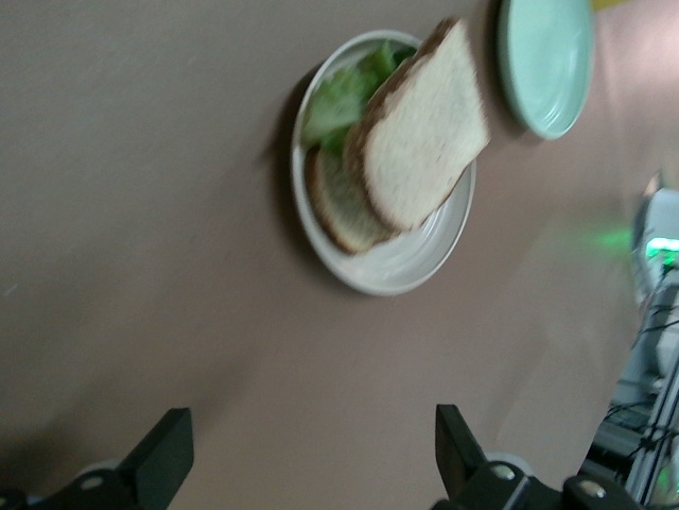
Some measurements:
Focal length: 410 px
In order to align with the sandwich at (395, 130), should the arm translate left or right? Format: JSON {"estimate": "right"}
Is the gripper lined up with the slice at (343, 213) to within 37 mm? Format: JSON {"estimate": false}
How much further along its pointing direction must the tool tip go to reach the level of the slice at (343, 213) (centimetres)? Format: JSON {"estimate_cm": 15.2}
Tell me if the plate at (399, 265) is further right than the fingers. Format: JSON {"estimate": true}
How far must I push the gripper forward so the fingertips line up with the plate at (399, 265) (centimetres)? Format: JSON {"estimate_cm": 20.7}
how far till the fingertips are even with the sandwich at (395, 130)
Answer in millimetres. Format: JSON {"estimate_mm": 115}
